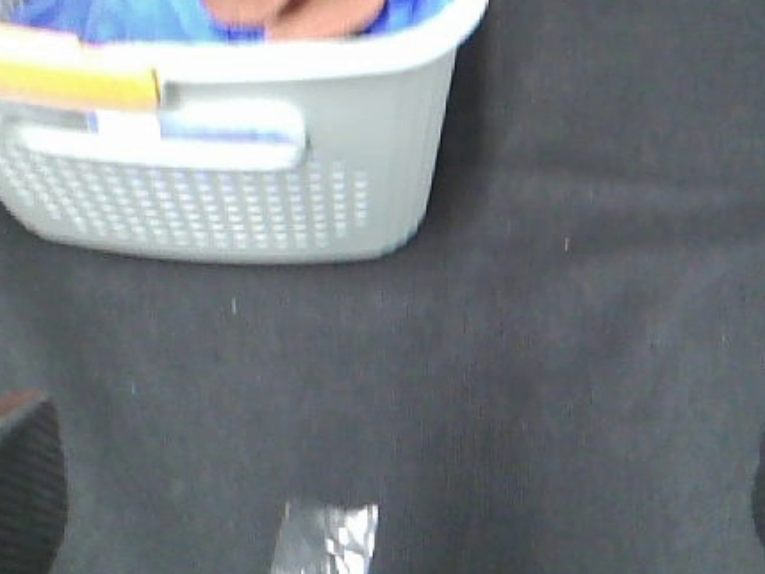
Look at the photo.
How far to the side of the end effector does the basket at (312, 172) lie in centimetres? left 4.0
Gripper needs to go left or right to reach the blue cloth at (125, 2)? left
How far in the gripper's pointing direction does the blue cloth at (125, 2) lie beyond the fingertips in centimetres? Leave out the unit. 39.2
